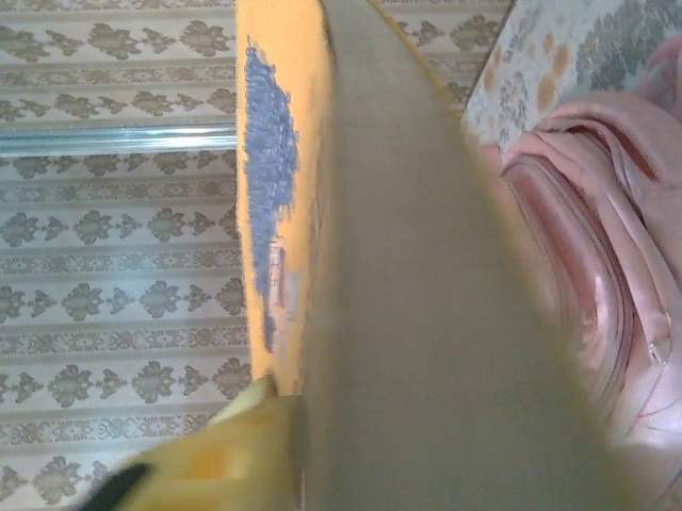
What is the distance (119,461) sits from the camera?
65.4 centimetres

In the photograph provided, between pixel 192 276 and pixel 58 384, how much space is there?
27.8 cm

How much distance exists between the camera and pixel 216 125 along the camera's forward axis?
0.80 m

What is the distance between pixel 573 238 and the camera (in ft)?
0.99

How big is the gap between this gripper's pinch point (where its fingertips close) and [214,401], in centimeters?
66.4

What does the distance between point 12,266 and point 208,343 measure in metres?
0.39

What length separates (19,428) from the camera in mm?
663

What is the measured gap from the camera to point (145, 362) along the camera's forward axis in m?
0.70

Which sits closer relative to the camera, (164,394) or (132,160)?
(164,394)

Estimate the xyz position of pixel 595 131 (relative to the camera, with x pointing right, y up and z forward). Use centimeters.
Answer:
(18.3, 9.0, 30.0)

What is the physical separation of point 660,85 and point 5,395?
3.091 ft

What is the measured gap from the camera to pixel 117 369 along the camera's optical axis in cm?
69.6

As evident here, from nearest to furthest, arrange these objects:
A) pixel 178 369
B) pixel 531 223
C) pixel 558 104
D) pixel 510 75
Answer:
1. pixel 531 223
2. pixel 558 104
3. pixel 510 75
4. pixel 178 369

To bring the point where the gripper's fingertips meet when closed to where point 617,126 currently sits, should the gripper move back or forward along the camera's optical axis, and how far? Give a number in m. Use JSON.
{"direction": "forward", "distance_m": 0.191}

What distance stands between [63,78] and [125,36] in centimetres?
15.5

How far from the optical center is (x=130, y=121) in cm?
78.0

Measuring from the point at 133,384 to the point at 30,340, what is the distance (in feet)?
0.66

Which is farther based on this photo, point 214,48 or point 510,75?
point 214,48

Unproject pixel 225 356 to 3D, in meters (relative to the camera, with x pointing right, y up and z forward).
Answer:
(-0.203, -0.172, 0.709)

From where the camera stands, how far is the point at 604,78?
0.37 metres

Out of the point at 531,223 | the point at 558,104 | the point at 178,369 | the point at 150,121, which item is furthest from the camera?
the point at 150,121

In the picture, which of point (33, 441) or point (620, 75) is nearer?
point (620, 75)

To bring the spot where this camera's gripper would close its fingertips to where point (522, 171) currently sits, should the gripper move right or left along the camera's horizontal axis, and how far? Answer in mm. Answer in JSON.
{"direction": "right", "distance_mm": 159}

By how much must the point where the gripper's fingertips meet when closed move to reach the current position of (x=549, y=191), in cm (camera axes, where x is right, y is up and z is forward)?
(16.5, 8.7, 24.1)

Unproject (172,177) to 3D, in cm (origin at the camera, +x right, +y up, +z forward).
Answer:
(-33.4, 15.2, 80.5)

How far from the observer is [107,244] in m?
0.76

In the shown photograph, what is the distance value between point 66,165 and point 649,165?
3.027 feet
